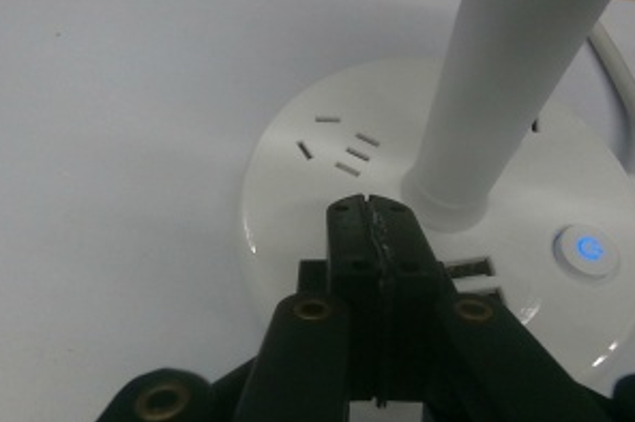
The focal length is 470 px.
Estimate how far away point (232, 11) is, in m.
0.217
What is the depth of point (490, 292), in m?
0.120
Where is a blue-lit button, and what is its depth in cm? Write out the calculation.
Location: (586, 253)
Edges: (554, 251), (616, 251)
Size in the image = 616 − 554 = 62 px
Real size ≈ 1.6 cm
Depth = focal length × real size / size in the image = 470 × 1.6 / 62 = 12.1 cm
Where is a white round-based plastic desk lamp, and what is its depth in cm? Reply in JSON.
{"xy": [434, 133], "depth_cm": 11.0}
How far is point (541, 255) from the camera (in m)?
0.124
